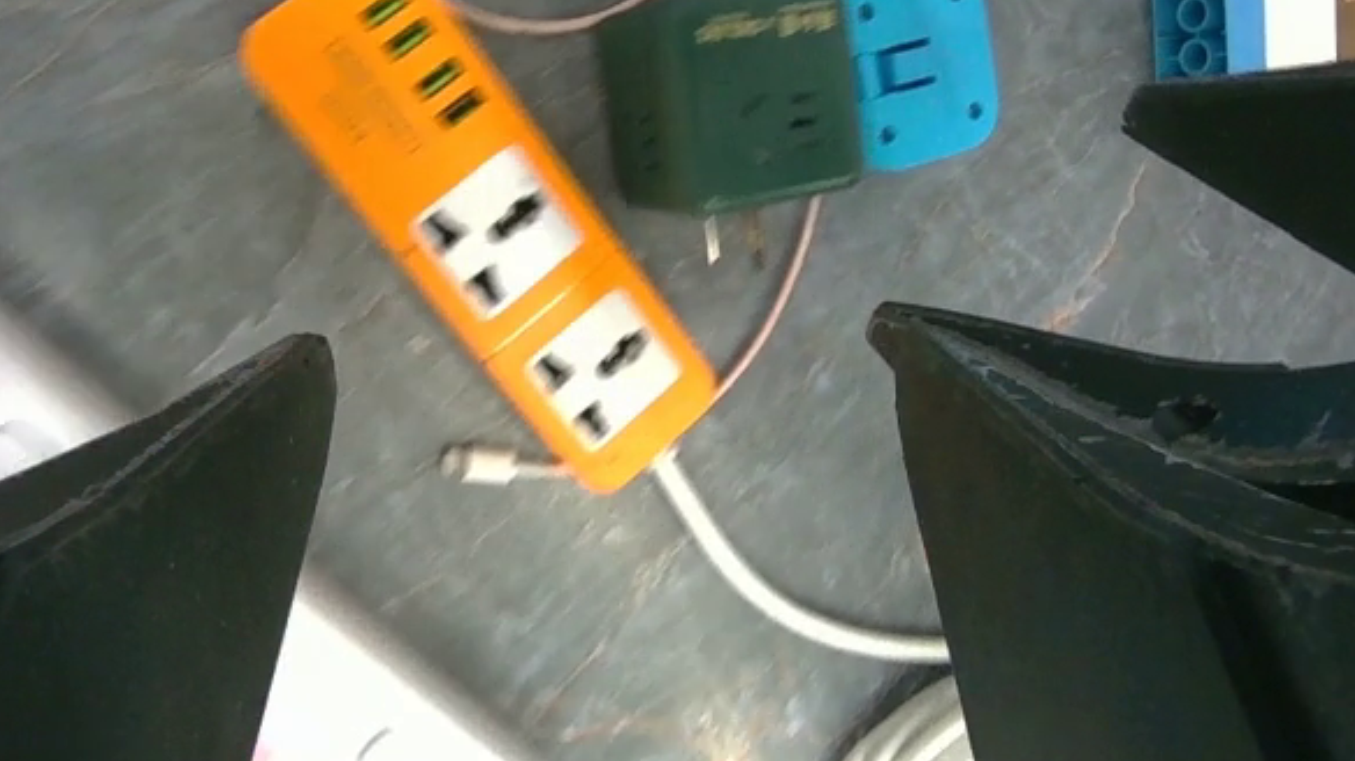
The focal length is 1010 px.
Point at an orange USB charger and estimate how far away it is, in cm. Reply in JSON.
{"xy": [372, 73], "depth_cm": 25.0}
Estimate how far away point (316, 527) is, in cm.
28.6
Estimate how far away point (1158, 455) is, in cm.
9.6
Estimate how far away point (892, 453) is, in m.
0.356
